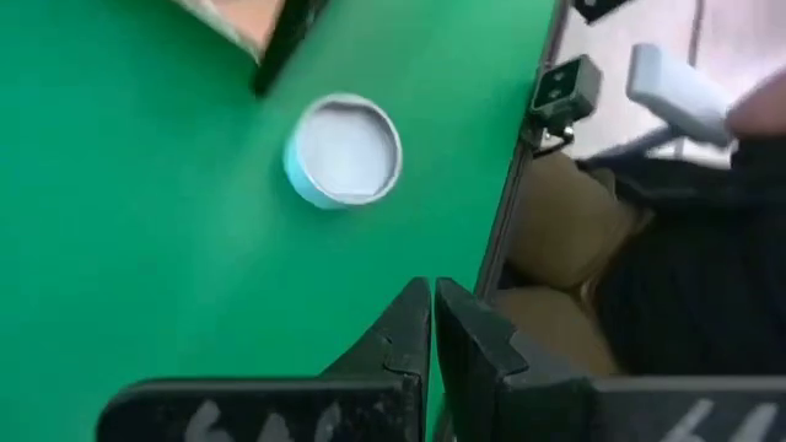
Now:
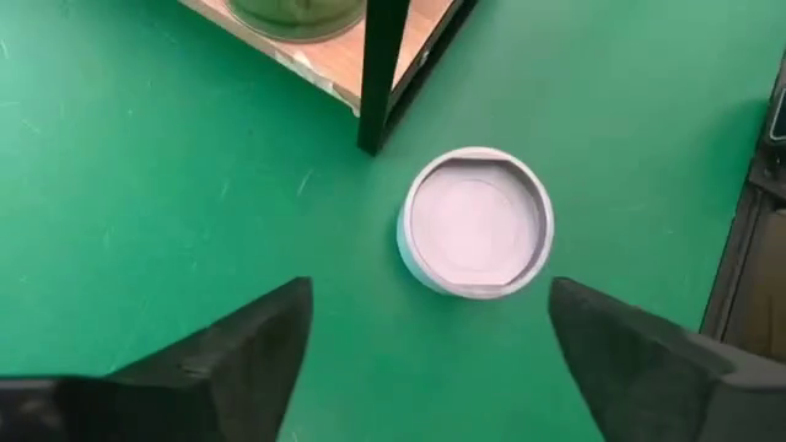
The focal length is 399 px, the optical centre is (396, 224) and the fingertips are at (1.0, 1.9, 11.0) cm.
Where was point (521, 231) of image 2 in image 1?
[379, 160]
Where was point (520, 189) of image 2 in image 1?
[378, 129]
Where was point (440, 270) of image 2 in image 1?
[324, 185]
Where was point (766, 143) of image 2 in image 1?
[530, 112]
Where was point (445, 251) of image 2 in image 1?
[327, 171]
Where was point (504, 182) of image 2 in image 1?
[367, 123]
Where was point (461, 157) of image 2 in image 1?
[339, 101]
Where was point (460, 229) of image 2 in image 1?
[337, 156]
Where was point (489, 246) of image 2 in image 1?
[358, 169]
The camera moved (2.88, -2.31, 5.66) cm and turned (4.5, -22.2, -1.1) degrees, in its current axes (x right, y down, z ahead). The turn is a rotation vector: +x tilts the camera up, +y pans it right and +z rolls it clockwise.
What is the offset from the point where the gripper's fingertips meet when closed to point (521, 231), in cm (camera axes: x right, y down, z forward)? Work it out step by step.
Match in image 1: (379, 160)
Lens distortion: small
Without the rotation = (379, 160) rotated by (-4.5, 22.2, 1.1) degrees = (540, 190)
Parallax in y = 190 - 231 = -41 px
Pixels from centre = 190 - 224 = -34 px
Depth = (focal length * move down - pixels from centre * move ahead) / parallax = (399 * (-2.31) - (-34) * 5.66) / (-41) = (-921.69 - (-192.44)) / (-41) = -729.25 / (-41) = 17.8 cm
Right of the camera = (x - centre x) * depth / focal length = (521 - 396) * 17.8 / 399 = 5.6 cm
Down from the camera = (y - centre y) * depth / focal length = (231 - 224) * 17.8 / 399 = 0.3 cm
From the fingertips = (right, down, depth) - fingertips = (5.6, 0.3, 17.8) - (1.0, 1.9, 11.0) = (4.6, -1.6, 6.8) cm
Between the fingers? no
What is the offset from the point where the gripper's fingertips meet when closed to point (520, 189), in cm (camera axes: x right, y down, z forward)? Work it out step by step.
Match in image 1: (378, 129)
Lens distortion: small
Without the rotation = (378, 129) rotated by (-4.5, 22.2, 1.1) degrees = (539, 158)
Parallax in y = 158 - 189 = -31 px
Pixels from centre = 158 - 224 = -66 px
Depth = (focal length * move down - pixels from centre * move ahead) / parallax = (399 * (-2.31) - (-66) * 5.66) / (-31) = (-921.69 - (-373.56)) / (-31) = -548.13 / (-31) = 17.7 cm
Right of the camera = (x - centre x) * depth / focal length = (520 - 396) * 17.7 / 399 = 5.5 cm
Down from the camera = (y - centre y) * depth / focal length = (189 - 224) * 17.7 / 399 = -1.6 cm
From the fingertips = (right, down, depth) - fingertips = (5.5, -1.6, 17.7) - (1.0, 1.9, 11.0) = (4.5, -3.5, 6.7) cm
Between the fingers? no
